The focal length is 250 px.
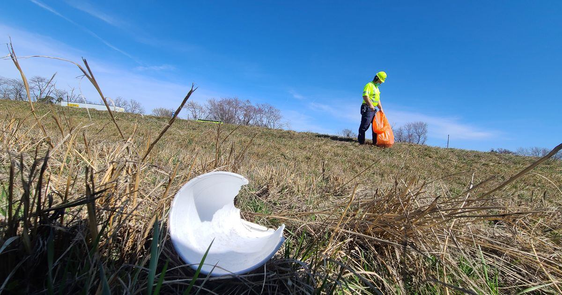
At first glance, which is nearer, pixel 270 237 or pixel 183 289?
pixel 183 289

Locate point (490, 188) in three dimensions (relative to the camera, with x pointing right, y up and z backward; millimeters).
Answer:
(2747, -537, -3225)

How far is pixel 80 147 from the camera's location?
2.48m

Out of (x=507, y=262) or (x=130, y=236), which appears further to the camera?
(x=507, y=262)

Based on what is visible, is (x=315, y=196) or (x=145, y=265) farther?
(x=315, y=196)

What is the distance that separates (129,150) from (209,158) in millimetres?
797

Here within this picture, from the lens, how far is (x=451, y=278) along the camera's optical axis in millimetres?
1108

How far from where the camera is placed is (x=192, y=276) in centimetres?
100

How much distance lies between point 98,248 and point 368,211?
128cm

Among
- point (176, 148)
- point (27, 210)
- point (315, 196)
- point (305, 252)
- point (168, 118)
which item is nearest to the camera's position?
point (27, 210)

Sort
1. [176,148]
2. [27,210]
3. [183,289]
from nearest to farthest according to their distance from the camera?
[27,210] → [183,289] → [176,148]

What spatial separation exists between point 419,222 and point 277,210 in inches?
35.2

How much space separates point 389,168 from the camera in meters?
4.14

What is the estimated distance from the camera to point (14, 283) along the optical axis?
71cm

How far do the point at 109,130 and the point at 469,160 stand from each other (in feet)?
26.3

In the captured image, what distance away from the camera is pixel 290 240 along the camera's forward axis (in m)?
1.30

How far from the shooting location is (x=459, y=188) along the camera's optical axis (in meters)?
3.32

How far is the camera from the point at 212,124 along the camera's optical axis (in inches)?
310

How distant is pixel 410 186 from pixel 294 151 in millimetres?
3753

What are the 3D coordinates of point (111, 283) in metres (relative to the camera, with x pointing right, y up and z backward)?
(-0.55, -0.44, -0.79)

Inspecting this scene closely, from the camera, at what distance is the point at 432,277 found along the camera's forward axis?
3.59 ft

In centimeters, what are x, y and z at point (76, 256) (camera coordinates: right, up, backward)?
(-72, -38, -86)

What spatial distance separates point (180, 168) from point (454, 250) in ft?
6.11
